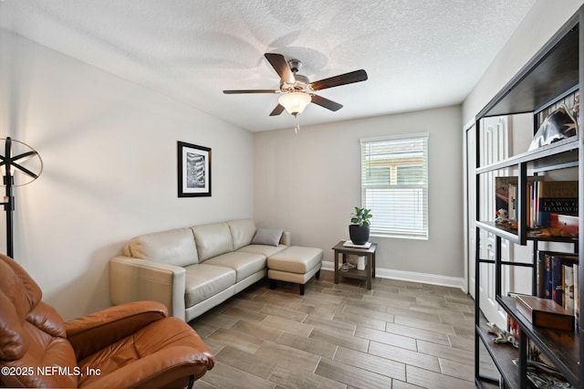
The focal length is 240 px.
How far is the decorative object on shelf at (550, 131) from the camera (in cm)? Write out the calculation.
Edge pixels: (530, 144), (578, 128)
True size ≈ 21.7 cm
Size in the image = √((578 − 530)² + (144 − 128)²) = 51 px
Depth = focal length × true size / size in the image = 240 × 21.7 / 51 = 102.1 cm
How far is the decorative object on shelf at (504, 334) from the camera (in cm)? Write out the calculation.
Edge pixels: (486, 328), (518, 346)
True size ≈ 21.6 cm
Size in the image = √((518 − 486)² + (346 − 328)²) = 37 px
Depth = focal length × true size / size in the image = 240 × 21.6 / 37 = 140.1 cm
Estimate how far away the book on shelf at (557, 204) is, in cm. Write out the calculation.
Edge pixels: (549, 180), (549, 227)
True size ≈ 22.6 cm
Size in the image = 227 − 180 = 47 px
Depth = focal length × true size / size in the image = 240 × 22.6 / 47 = 115.4 cm
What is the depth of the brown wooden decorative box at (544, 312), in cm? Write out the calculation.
Edge pixels: (517, 307), (574, 319)
True size ≈ 24.0 cm
Size in the image = √((574 − 517)² + (319 − 307)²) = 58 px
Depth = focal length × true size / size in the image = 240 × 24.0 / 58 = 99.3 cm
